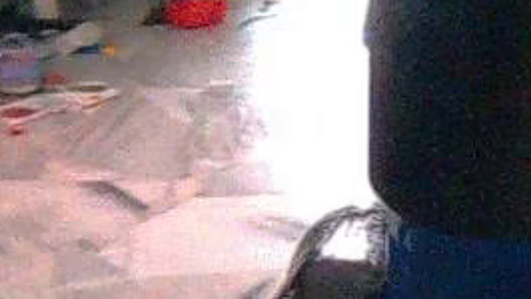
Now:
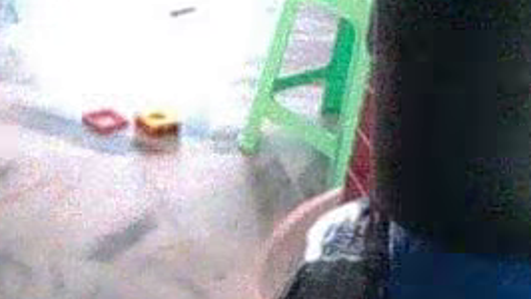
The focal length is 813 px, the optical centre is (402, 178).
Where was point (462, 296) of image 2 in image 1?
on the gripper
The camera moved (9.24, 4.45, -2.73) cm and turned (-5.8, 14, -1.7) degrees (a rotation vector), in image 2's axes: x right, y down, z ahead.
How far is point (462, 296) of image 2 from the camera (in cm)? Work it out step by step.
In image 1: it moves with the camera, so can't triangulate
Estimated depth ~ 6.5 cm
